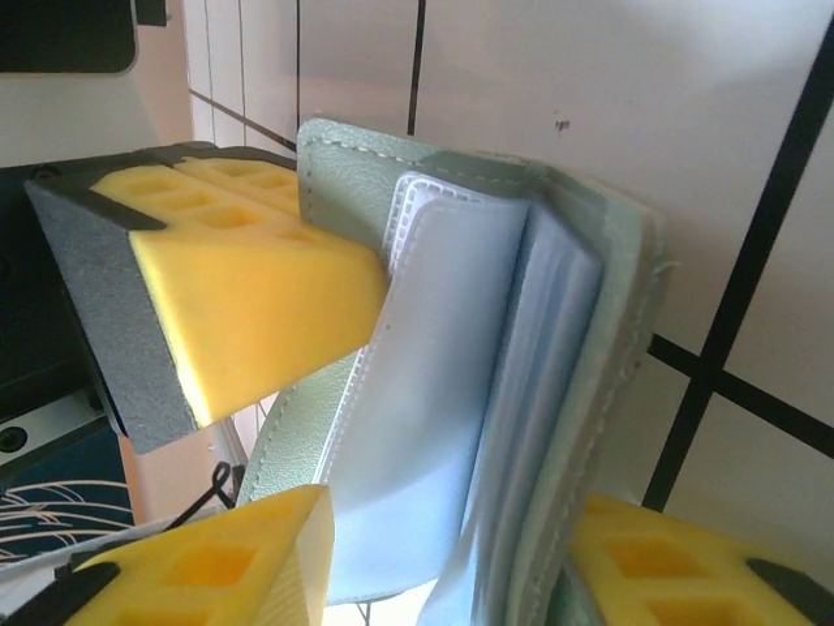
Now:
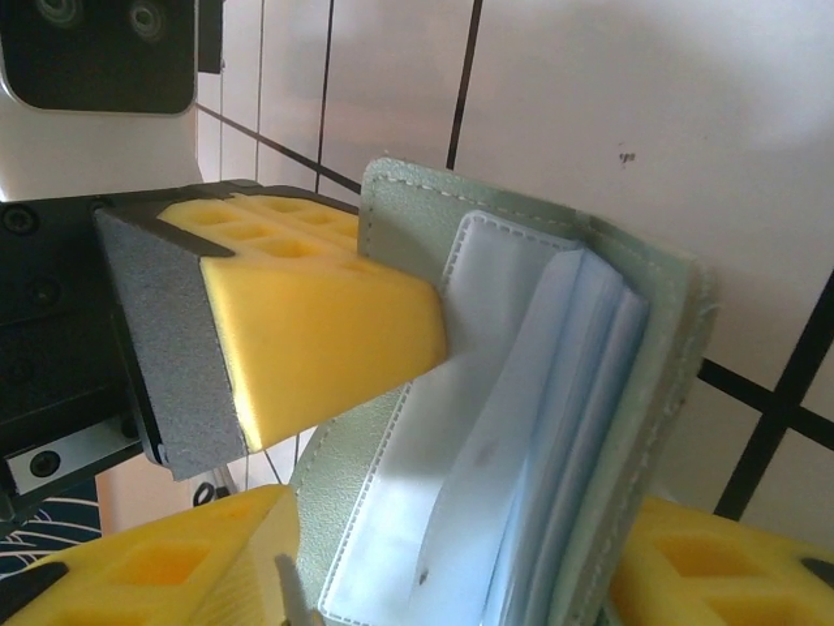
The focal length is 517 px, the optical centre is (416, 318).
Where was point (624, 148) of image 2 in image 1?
[560, 109]
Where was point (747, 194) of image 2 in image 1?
[671, 151]
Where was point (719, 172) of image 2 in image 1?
[646, 129]
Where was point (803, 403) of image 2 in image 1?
[725, 366]
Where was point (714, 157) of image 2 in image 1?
[640, 113]
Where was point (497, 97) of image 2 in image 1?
[446, 64]
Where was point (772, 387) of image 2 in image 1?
[698, 352]
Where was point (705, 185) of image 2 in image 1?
[633, 144]
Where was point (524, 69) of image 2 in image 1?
[469, 33]
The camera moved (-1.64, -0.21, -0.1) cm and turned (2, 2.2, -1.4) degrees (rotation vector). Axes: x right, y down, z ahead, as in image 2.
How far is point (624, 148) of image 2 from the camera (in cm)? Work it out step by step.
In image 1: (560, 109)
Lens distortion: small
Corrected for the turn = (560, 109) rotated by (-2, -2.2, 1.4) degrees = (542, 135)
Disparity in x = 542 - 624 = -82 px
Pixels from centre = 542 - 416 = 126 px
Depth = (focal length * move right - pixels from centre * move ahead) / disparity = (517 * (-1.64) - 126 * (-0.1)) / (-82) = (-847.88 - (-12.6)) / (-82) = -835.28 / (-82) = 10.2 cm
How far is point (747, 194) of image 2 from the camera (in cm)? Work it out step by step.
In image 1: (671, 151)
Lens distortion: small
Corrected for the turn = (671, 151) rotated by (-2, -2.2, 1.4) degrees = (648, 179)
Disparity in x = 648 - 747 = -99 px
Pixels from centre = 648 - 416 = 232 px
Depth = (focal length * move right - pixels from centre * move ahead) / disparity = (517 * (-1.64) - 232 * (-0.1)) / (-99) = (-847.88 - (-23.2)) / (-99) = -824.68 / (-99) = 8.3 cm
